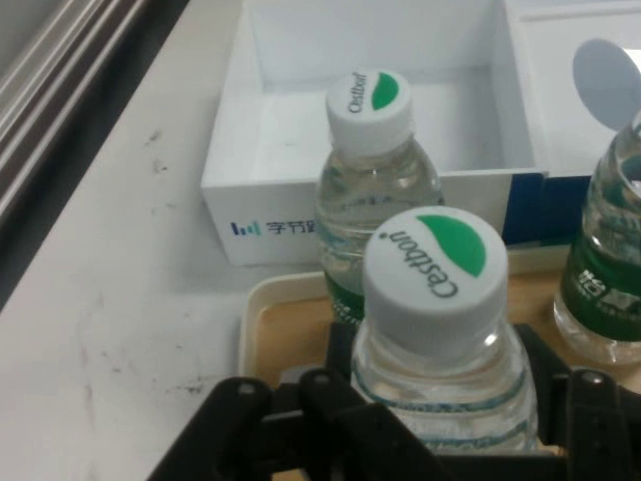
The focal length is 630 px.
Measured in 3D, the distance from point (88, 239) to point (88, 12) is 406 mm.
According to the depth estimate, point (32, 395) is 389 mm from the camera.
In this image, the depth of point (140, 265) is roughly 441 mm.
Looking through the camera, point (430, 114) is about 496 mm away.
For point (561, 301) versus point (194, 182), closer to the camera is point (561, 301).
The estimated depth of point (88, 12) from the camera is 749 mm.
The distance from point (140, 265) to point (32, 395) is 106 mm.
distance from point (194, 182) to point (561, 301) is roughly 280 mm
